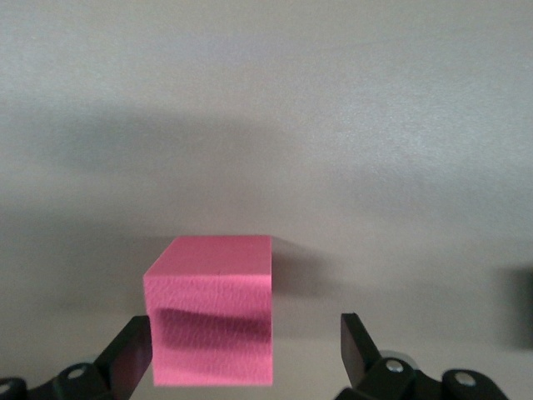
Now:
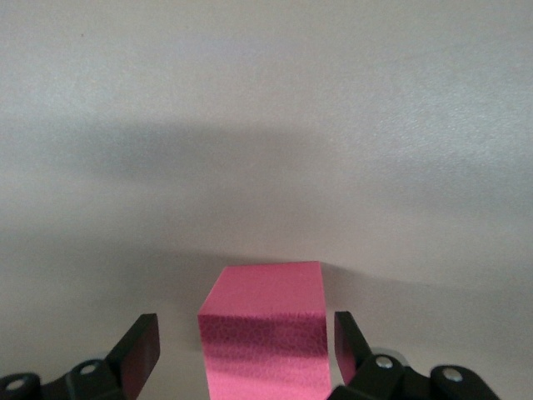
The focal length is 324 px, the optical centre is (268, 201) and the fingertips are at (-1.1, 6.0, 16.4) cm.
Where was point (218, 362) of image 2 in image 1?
[161, 326]
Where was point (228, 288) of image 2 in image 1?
[178, 254]
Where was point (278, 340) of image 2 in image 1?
[223, 303]
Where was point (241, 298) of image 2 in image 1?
[190, 263]
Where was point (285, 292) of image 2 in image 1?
[234, 259]
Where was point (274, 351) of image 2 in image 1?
[218, 314]
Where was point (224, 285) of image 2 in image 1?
[175, 251]
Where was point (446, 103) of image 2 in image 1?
[385, 93]
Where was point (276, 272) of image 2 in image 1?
[230, 242]
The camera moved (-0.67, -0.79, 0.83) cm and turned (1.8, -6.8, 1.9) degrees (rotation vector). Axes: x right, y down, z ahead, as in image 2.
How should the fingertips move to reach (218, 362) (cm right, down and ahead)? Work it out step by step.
Match in image 1: (161, 326)
Lens distortion: small
Without the rotation = (161, 326) rotated by (-1.8, 6.8, -1.9) degrees = (205, 337)
Disparity in y = 337 - 362 = -25 px
Pixels from centre = 337 - 201 = 136 px
Depth = (focal length · move down - pixels from centre · move ahead) / disparity = (324 · (-0.79) - 136 · 0.83) / (-25) = (-255.96 - 112.88) / (-25) = -368.84 / (-25) = 14.8 cm
Right of the camera = (x - centre x) · depth / focal length = (218 - 268) · 14.8 / 324 = -2.3 cm
Down from the camera = (y - centre y) · depth / focal length = (362 - 201) · 14.8 / 324 = 7.4 cm
Offset = (right, down, depth) - fingertips = (-2.3, 7.4, 14.8) - (-1.1, 6.0, 16.4) = (-1.2, 1.4, -1.6) cm
Between the fingers? maybe
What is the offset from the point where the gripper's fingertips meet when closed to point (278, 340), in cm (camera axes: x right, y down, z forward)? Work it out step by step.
Match in image 1: (223, 303)
Lens distortion: small
Without the rotation = (223, 303) rotated by (-1.8, 6.8, -1.9) degrees = (265, 314)
Disparity in y = 314 - 340 = -26 px
Pixels from centre = 314 - 201 = 113 px
Depth = (focal length · move down - pixels from centre · move ahead) / disparity = (324 · (-0.79) - 113 · 0.83) / (-26) = (-255.96 - 93.79) / (-26) = -349.75 / (-26) = 13.5 cm
Right of the camera = (x - centre x) · depth / focal length = (278 - 268) · 13.5 / 324 = 0.4 cm
Down from the camera = (y - centre y) · depth / focal length = (340 - 201) · 13.5 / 324 = 5.8 cm
Offset = (right, down, depth) - fingertips = (0.4, 5.8, 13.5) - (-1.1, 6.0, 16.4) = (1.5, -0.2, -2.9) cm
Between the fingers? maybe
